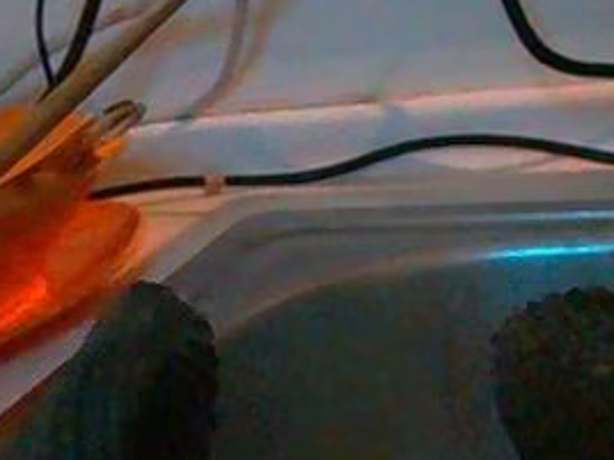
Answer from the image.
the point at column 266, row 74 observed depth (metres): 0.464
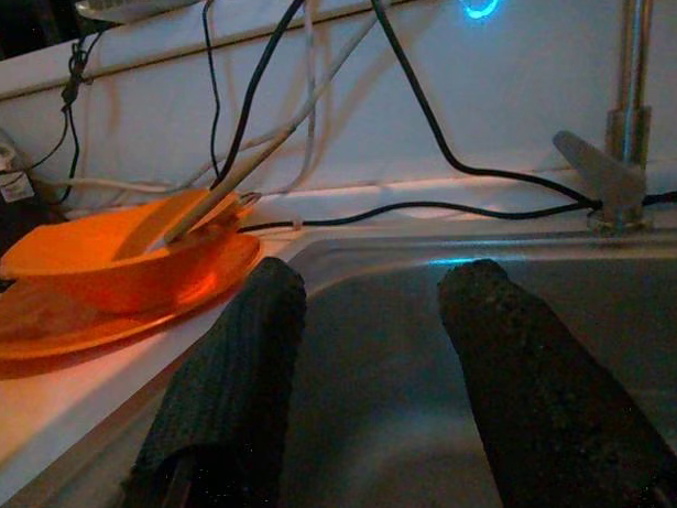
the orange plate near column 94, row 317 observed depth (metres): 0.312
